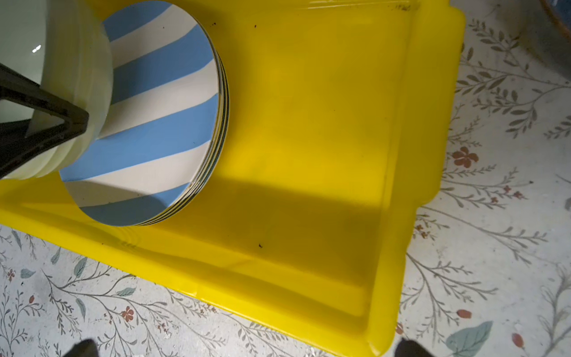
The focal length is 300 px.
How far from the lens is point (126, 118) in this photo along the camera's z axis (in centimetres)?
27.7

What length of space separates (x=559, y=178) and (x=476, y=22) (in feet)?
0.385

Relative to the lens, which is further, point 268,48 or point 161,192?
point 268,48

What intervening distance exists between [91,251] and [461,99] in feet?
0.952

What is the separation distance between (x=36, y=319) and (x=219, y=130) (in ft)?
1.126

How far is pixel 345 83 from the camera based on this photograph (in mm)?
262

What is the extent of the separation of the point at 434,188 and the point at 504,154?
0.116m

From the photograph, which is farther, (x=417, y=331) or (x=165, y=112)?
(x=165, y=112)

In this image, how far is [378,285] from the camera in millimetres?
150

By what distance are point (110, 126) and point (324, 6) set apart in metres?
0.226

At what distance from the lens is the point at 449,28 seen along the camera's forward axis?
0.155 meters

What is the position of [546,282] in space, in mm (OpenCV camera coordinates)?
(165, 63, 215)

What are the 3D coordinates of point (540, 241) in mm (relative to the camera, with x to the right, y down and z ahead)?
(164, 39, 218)

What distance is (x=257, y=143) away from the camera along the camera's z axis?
278 mm

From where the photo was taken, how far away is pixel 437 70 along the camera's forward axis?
0.154 m

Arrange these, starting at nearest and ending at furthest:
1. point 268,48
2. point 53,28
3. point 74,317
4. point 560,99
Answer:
point 53,28 < point 560,99 < point 268,48 < point 74,317

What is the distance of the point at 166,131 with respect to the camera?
10.28 inches

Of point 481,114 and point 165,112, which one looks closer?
point 481,114

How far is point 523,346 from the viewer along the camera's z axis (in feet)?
0.700

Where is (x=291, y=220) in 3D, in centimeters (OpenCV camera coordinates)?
(0.4, 3.4, 26.1)

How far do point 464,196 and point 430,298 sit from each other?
7.3 centimetres

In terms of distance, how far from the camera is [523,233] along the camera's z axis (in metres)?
0.221

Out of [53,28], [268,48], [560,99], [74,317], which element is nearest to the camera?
[53,28]
